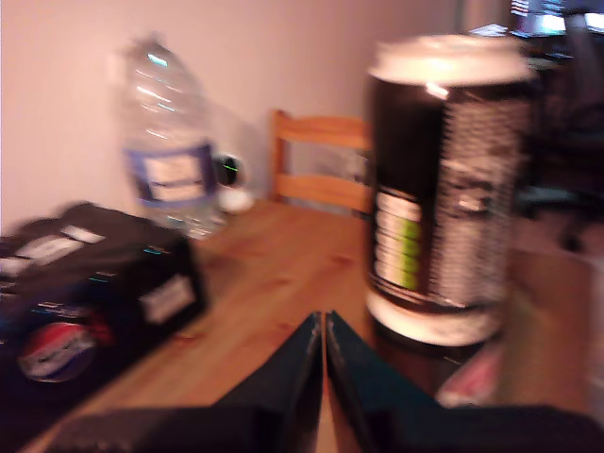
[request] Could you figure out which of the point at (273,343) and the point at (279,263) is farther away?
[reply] the point at (279,263)
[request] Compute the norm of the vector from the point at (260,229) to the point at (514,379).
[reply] 19.4 inches
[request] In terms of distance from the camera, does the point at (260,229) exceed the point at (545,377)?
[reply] yep
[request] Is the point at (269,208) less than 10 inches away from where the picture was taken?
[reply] nope
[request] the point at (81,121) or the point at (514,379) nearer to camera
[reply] the point at (514,379)
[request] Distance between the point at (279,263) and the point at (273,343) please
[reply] 7.3 inches
